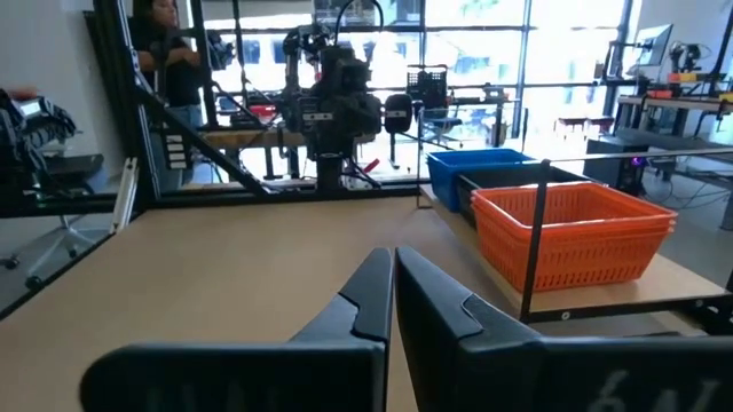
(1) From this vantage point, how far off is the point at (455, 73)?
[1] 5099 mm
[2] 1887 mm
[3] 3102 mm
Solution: 3
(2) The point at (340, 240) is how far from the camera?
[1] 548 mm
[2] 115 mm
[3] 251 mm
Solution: 1
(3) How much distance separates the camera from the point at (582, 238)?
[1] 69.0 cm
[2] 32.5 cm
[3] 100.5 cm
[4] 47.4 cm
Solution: 2
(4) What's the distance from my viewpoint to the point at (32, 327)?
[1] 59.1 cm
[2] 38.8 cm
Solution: 2
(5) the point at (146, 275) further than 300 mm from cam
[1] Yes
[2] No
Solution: 1
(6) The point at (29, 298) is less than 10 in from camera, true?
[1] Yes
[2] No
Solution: 2
